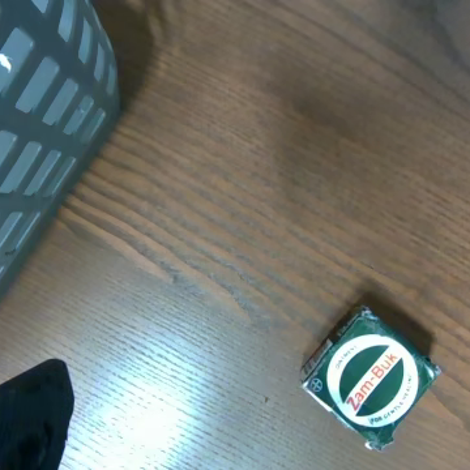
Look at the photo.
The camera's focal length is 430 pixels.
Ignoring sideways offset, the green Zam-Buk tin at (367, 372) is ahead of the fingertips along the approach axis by 13 cm.
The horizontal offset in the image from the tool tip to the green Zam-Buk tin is 6 cm right.
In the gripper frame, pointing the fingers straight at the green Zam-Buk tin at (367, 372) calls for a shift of 6 cm right and 12 cm down.
